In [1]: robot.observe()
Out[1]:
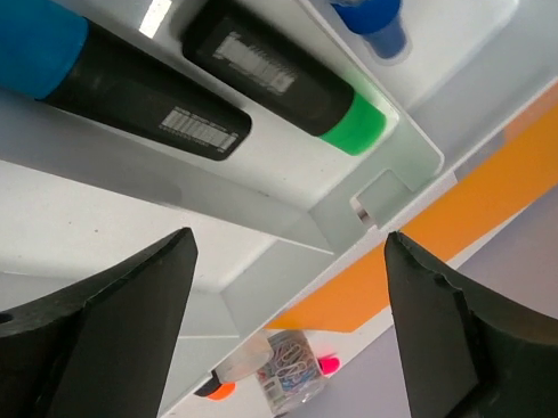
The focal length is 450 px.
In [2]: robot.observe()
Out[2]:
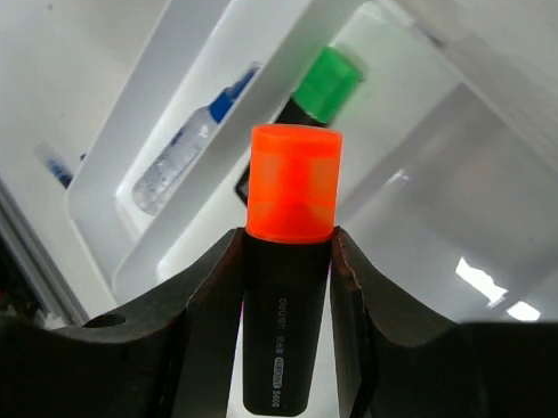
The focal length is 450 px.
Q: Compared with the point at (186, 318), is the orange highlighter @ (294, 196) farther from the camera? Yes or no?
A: yes
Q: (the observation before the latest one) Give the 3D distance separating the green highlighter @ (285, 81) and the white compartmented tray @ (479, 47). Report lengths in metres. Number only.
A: 0.127
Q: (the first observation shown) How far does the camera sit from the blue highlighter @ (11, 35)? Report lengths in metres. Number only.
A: 0.109
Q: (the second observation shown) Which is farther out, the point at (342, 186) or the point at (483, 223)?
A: point at (342, 186)
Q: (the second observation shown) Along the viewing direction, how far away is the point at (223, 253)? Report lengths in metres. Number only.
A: 0.121
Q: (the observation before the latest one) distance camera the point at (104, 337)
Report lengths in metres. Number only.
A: 0.088
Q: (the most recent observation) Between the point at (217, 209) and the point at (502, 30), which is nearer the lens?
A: point at (502, 30)
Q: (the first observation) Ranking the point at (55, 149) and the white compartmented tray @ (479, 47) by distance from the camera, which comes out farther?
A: white compartmented tray @ (479, 47)
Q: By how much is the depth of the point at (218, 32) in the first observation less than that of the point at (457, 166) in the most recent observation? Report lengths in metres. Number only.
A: 0.078
